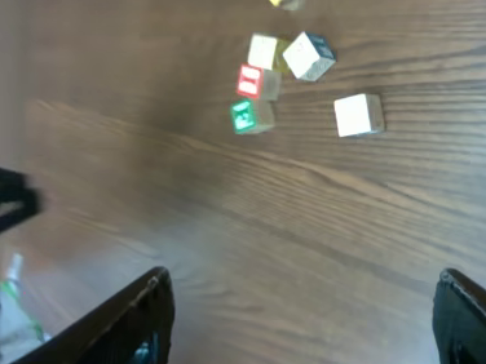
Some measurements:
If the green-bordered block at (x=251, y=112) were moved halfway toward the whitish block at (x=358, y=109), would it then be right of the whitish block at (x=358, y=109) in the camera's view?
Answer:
no
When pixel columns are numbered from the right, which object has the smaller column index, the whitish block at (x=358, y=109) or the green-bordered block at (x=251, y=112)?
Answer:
the whitish block
